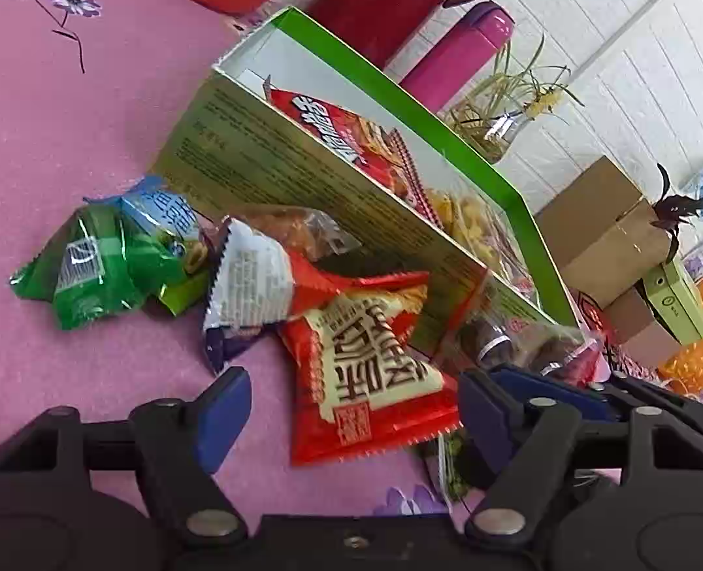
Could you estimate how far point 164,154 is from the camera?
214 mm

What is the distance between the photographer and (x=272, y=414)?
0.193 m

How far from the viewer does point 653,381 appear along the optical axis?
113.6cm

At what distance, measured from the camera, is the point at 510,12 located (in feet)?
2.136

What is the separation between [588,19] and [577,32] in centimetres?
3.3

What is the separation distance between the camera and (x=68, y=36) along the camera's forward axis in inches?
9.57

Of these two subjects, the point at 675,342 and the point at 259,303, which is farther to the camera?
the point at 675,342

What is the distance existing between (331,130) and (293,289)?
0.127 m

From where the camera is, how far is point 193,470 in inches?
2.89

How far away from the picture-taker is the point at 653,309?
1006mm

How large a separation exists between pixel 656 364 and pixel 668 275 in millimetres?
312

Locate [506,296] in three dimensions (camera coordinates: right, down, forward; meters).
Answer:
(0.085, 0.006, 0.259)

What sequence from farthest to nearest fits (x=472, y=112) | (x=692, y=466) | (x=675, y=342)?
(x=675, y=342)
(x=472, y=112)
(x=692, y=466)

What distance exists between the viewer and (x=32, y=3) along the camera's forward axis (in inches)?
9.31

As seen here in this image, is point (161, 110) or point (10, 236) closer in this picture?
point (10, 236)

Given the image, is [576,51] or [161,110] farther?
[576,51]

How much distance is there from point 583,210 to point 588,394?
32.78 inches

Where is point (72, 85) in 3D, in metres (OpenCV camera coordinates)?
(-0.157, -0.110, 0.223)

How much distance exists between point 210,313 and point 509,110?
60.9 cm

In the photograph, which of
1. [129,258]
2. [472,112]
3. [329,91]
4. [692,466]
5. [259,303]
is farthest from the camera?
[472,112]

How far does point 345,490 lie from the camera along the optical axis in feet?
0.630

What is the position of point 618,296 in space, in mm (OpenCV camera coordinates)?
(627, 32, 1023)

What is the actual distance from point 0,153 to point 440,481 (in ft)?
0.835
